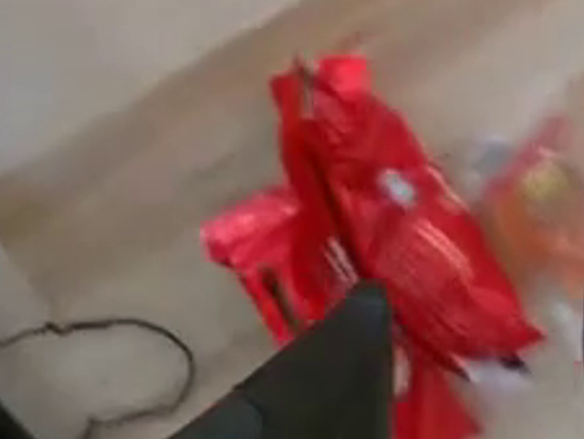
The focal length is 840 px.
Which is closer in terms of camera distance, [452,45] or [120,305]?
[452,45]

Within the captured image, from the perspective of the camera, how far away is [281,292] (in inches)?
7.70

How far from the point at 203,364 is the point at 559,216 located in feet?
0.316

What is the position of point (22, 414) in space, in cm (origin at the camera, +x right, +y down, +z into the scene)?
(-6.8, 5.0, 23.2)

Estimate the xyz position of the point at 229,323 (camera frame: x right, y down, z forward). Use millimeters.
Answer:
(-15, 25, 215)

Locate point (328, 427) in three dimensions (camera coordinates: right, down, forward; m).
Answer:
(0.003, 0.017, 0.070)

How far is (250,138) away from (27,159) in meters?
0.051

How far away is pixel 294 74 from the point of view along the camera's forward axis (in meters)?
0.184

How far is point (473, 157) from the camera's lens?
0.191m

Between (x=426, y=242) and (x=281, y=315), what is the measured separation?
40 millimetres

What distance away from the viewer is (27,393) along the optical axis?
229mm

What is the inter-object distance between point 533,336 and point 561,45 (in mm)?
65

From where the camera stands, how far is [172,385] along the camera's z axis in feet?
0.735

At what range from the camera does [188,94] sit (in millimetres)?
192

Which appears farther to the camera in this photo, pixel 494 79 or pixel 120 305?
pixel 120 305

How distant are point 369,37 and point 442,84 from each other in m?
0.019

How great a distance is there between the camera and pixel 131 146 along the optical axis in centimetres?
19.8

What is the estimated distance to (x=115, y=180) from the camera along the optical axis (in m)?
0.202

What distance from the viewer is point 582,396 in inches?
8.43
